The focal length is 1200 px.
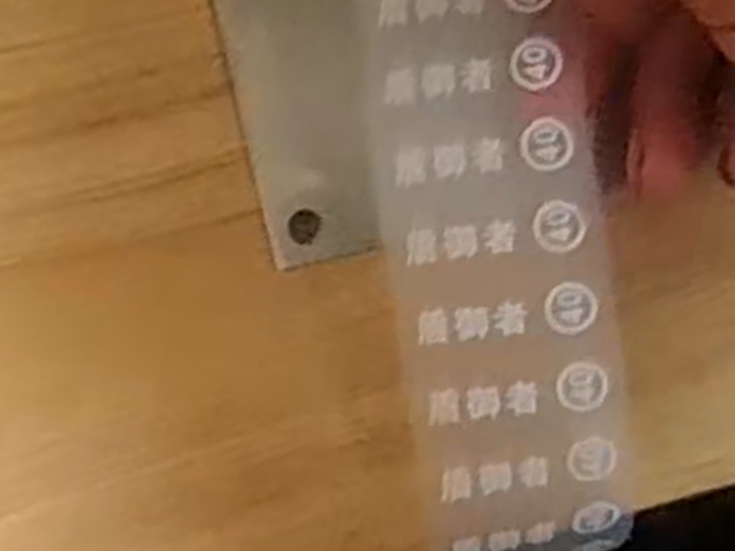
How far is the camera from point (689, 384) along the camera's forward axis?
0.838 ft

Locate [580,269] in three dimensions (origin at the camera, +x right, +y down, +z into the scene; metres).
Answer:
(0.042, -0.001, 0.237)

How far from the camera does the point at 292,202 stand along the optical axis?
0.836 ft

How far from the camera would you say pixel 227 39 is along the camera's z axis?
256 millimetres

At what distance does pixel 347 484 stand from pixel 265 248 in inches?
2.08

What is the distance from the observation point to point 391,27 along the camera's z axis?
24.3cm

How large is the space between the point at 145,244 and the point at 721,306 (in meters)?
0.123

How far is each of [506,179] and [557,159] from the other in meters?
0.011

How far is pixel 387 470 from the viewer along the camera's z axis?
10.14 inches

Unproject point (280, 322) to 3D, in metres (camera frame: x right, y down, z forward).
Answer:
(-0.018, 0.010, 0.255)

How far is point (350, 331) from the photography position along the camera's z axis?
25.4 cm

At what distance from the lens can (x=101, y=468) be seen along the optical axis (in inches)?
10.00

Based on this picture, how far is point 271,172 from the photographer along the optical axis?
0.255 metres

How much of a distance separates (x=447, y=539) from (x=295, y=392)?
4.4cm

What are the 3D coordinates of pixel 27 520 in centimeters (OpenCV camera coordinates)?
(-7.0, 5.0, 25.3)

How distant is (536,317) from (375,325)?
3.5 centimetres

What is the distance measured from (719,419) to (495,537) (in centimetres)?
5.4

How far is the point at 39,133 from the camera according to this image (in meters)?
0.255
